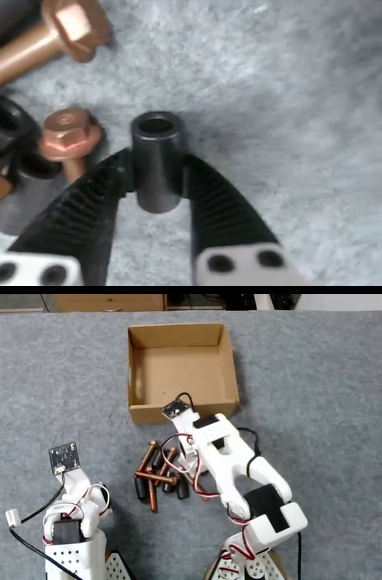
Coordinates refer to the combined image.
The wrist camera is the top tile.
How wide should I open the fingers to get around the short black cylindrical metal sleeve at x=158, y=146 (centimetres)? 1.8 centimetres
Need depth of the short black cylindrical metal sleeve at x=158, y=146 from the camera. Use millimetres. 104 millimetres
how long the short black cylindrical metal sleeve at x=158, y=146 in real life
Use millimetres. 40 millimetres
